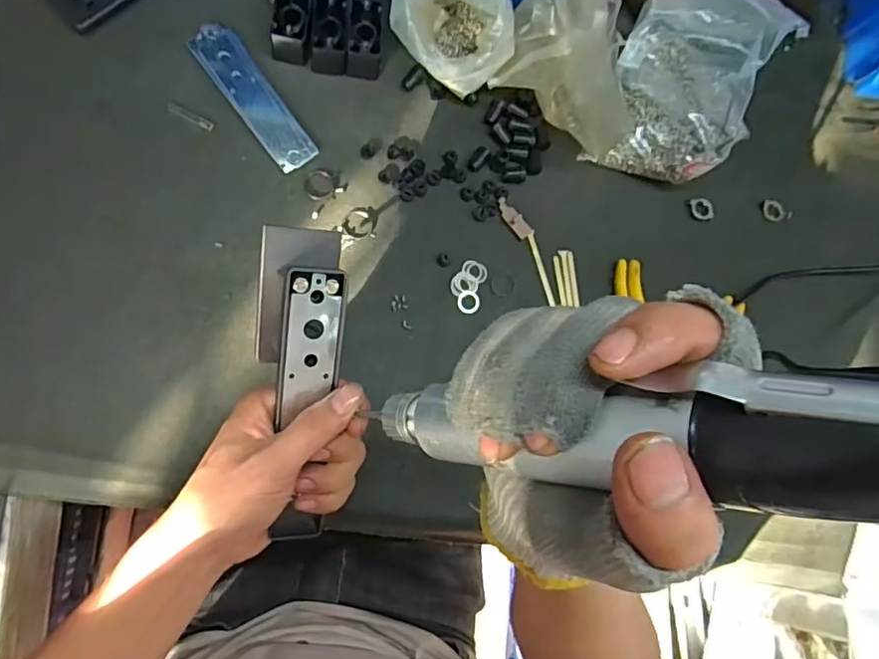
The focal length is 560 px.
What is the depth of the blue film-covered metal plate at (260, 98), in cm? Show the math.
Edges: (201, 27), (305, 165)
Physical size ≈ 14.5 cm
Apparent size = √((305 − 201)² + (165 − 27)²) = 173 px
Depth = focal length × physical size / apparent size = 560 × 14.5 / 173 = 46.9 cm
